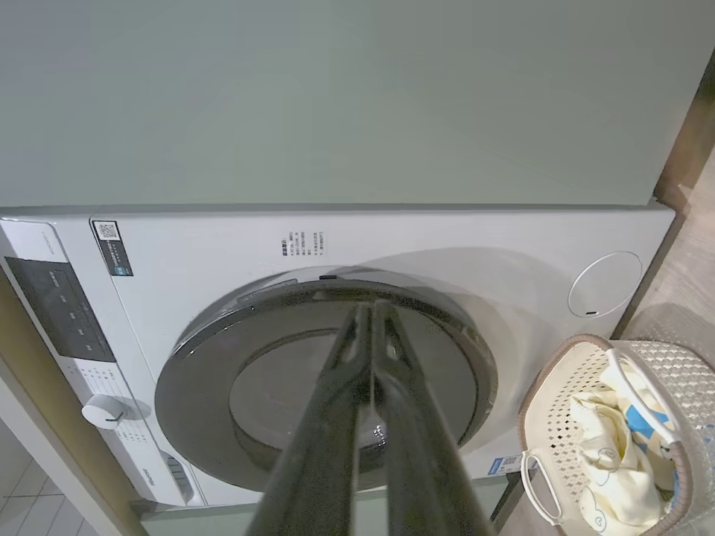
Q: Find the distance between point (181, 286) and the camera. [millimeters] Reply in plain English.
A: In this image, the depth of point (181, 286) is roughly 428 millimeters.
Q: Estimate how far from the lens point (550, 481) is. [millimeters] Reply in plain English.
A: The depth of point (550, 481) is 562 millimeters.
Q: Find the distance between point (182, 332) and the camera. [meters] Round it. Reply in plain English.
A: From where the picture was taken, point (182, 332) is about 0.46 meters away.
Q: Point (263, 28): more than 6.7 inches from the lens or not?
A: yes
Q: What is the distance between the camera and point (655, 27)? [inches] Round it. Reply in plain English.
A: The z-distance from the camera to point (655, 27) is 13 inches.
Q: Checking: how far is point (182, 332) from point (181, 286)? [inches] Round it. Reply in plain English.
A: Measured in 3D, the distance from point (182, 332) to point (181, 286) is 3 inches.
